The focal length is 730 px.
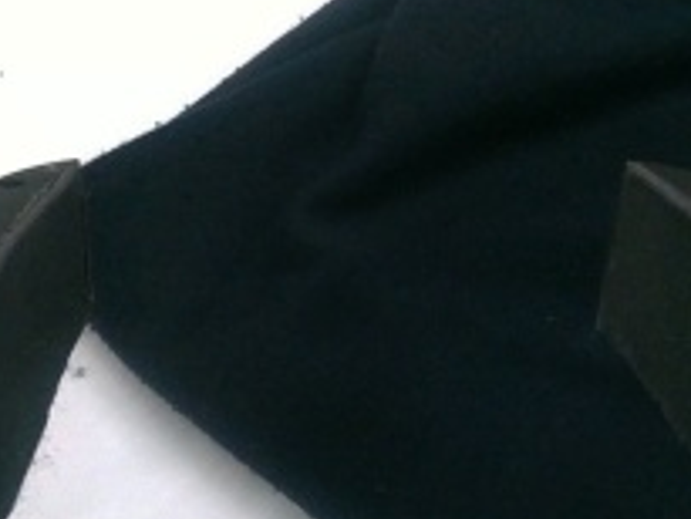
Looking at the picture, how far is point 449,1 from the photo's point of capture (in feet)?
0.861

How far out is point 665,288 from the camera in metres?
0.097

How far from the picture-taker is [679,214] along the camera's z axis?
3.75 inches

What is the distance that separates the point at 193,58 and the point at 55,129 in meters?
0.061

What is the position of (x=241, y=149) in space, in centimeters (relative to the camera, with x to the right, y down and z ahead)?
(-3.4, -3.5, 23.5)

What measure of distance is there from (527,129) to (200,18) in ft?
0.465

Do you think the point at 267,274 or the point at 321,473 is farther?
the point at 267,274

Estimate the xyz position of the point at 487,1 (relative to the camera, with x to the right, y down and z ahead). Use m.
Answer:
(0.049, -0.090, 0.261)

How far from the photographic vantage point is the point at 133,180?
0.225 m

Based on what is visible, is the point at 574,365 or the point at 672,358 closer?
the point at 672,358

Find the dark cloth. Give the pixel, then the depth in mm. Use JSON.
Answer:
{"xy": [463, 210], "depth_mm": 221}

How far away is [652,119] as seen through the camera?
0.254m

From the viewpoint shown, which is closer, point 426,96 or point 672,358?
point 672,358

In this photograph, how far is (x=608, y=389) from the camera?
0.197m

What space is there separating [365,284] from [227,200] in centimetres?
5.5

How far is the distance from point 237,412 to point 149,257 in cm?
5.5

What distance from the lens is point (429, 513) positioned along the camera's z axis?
17.8 cm

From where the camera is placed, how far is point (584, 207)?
0.228 m
